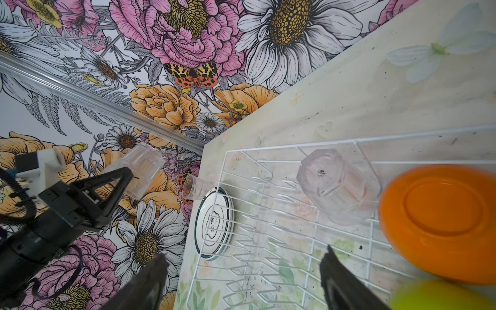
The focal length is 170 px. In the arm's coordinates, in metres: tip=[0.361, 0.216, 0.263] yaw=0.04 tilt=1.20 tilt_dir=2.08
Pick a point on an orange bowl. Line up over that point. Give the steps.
Orange bowl: at (438, 202)
Where the gripper would land: (377, 266)
Offset right in the picture: about 0.083 m
Offset up in the picture: about 0.048 m
Picture right, in the arm's axes = (cos(yaw), sin(yaw)) = (cos(0.04), sin(0.04)) = (0.999, 0.040)
Picture up, in the arm's axes = (-sin(yaw), cos(yaw)) = (-0.040, 0.999)
Move = offset right * picture right + offset up * picture up = 0.083 * (0.999, 0.040) + 0.048 * (-0.040, 0.999) = (0.081, 0.051) m
Target = tip + move = (0.361, 0.216) + (0.081, 0.051) = (0.442, 0.267) m
Distance to move = sqrt(0.081^2 + 0.051^2) = 0.096 m
Lined up to begin with (within 0.02 m)? 0.096 >= 0.02, so no
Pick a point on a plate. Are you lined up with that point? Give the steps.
Plate: at (214, 248)
Where the gripper would land: (377, 266)
Offset right in the picture: about -0.369 m
Offset up in the picture: about 0.047 m
Picture right, in the arm's axes = (cos(yaw), sin(yaw)) = (cos(0.04), sin(0.04)) = (0.999, 0.040)
Picture up, in the arm's axes = (-sin(yaw), cos(yaw)) = (-0.040, 0.999)
Move = offset right * picture right + offset up * picture up = -0.369 * (0.999, 0.040) + 0.047 * (-0.040, 0.999) = (-0.371, 0.032) m
Target = tip + move = (0.361, 0.216) + (-0.371, 0.032) = (-0.010, 0.248) m
Distance to move = sqrt((-0.371)^2 + 0.032^2) = 0.372 m
Lined up (within 0.02 m)? 0.372 >= 0.02, so no
